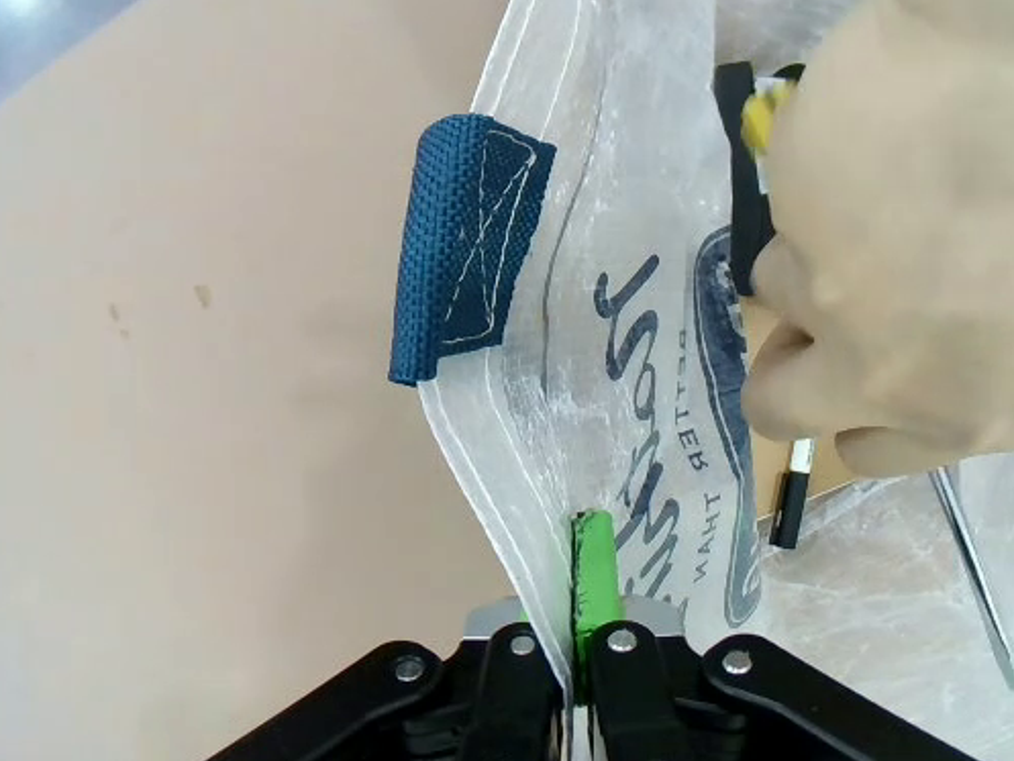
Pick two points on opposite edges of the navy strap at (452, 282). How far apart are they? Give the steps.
Actual size ~ 3.9 cm
Endpoints: (429, 379), (493, 122)
Apparent size = sqrt((493 - 429)**2 + (379 - 122)**2) = 265 px
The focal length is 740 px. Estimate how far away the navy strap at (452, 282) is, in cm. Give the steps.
Distance = focal length * actual size / apparent size = 740 * 3.9 / 265 = 10.9 cm
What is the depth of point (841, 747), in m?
0.09
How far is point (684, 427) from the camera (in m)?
0.20
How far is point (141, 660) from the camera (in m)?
0.36
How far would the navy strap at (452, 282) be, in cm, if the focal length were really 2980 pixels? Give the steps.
Distance = focal length * actual size / apparent size = 2980 * 3.9 / 265 = 43.9 cm
